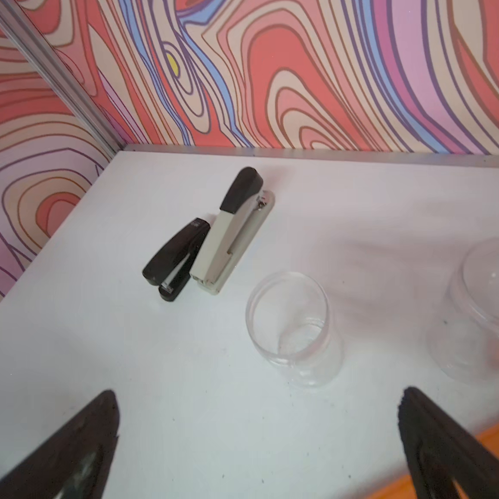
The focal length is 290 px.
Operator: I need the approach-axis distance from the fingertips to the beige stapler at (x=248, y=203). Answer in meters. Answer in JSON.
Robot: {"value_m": 0.281}
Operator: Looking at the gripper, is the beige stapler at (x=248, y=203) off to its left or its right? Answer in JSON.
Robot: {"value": "left"}
